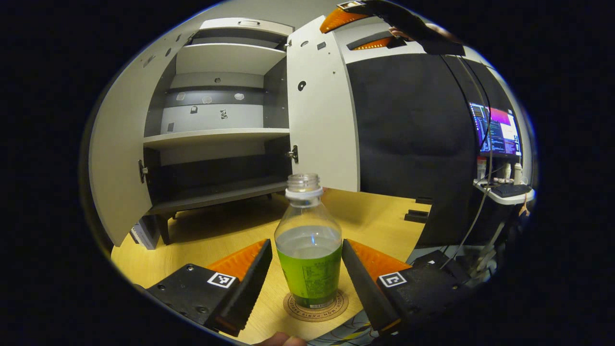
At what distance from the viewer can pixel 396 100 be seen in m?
0.969

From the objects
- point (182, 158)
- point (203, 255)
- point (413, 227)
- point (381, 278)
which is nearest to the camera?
point (381, 278)

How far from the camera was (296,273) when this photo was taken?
4.66 inches

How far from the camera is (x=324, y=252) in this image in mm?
115

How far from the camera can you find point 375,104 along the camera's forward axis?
39.79 inches

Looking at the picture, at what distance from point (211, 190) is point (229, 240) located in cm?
21.0

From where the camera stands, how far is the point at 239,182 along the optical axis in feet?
1.883

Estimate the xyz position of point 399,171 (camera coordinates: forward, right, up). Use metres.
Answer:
(1.102, 0.760, 0.039)

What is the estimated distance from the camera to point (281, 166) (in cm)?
59.4

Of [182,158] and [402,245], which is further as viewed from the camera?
[182,158]

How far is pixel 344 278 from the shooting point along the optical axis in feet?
0.763

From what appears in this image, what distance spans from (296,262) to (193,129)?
665 millimetres

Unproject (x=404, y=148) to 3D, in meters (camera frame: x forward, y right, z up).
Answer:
(1.036, 0.776, 0.243)

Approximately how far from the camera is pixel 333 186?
0.388 m

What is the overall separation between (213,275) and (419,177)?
1322 millimetres

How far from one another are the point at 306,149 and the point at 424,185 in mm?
1076

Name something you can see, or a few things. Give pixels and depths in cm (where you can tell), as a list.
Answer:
- bottle (309,250): 11.5 cm
- coaster (315,315)

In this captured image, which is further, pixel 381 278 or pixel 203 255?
pixel 203 255
